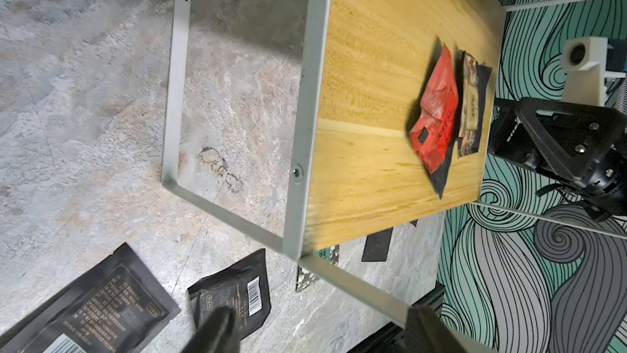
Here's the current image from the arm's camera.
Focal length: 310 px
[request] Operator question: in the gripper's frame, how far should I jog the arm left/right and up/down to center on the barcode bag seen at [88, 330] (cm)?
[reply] Left by 16.7 centimeters, down by 12.2 centimeters.
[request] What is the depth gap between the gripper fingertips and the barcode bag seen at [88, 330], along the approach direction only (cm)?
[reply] 8.0 centimeters.
